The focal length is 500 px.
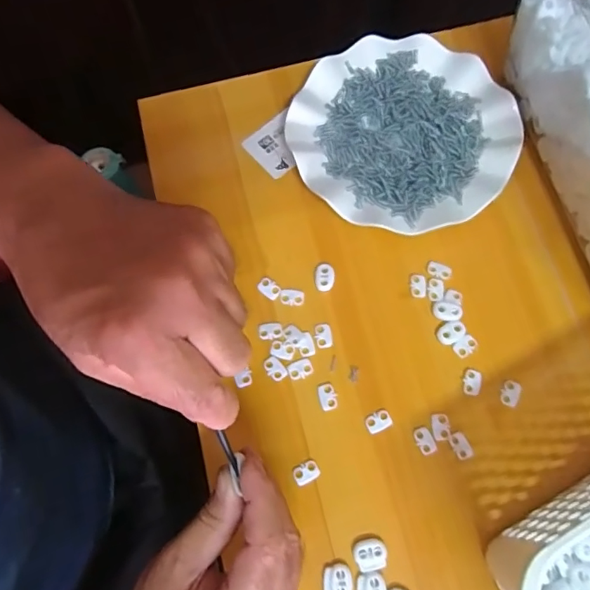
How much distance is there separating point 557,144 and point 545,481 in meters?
0.252

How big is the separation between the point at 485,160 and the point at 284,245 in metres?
0.180

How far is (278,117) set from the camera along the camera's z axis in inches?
17.40

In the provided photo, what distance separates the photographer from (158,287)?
192mm

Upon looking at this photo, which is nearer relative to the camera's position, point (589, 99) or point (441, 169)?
point (589, 99)

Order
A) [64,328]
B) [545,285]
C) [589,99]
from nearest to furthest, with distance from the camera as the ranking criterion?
[64,328], [589,99], [545,285]

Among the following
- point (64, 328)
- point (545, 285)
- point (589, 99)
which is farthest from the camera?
point (545, 285)

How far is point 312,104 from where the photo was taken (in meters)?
0.431

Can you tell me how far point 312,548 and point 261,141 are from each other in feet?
1.072

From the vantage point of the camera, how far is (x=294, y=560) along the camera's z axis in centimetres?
26.3

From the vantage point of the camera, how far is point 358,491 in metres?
0.352

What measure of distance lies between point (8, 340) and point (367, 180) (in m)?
0.336

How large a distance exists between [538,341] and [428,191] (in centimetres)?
14.4

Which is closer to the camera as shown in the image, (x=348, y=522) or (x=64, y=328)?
(x=64, y=328)

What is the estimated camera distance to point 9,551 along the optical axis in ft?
0.979

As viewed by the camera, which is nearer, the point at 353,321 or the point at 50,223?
the point at 50,223

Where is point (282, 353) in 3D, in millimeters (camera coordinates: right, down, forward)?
(-9, 45, 380)

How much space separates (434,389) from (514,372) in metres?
0.062

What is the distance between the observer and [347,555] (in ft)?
1.101

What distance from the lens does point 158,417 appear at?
47.9 centimetres

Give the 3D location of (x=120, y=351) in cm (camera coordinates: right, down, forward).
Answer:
(-6.8, 2.2, 19.2)

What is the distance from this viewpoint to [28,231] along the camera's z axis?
21.1cm

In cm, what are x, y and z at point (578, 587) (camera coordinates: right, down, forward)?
(17.2, 17.7, 30.0)
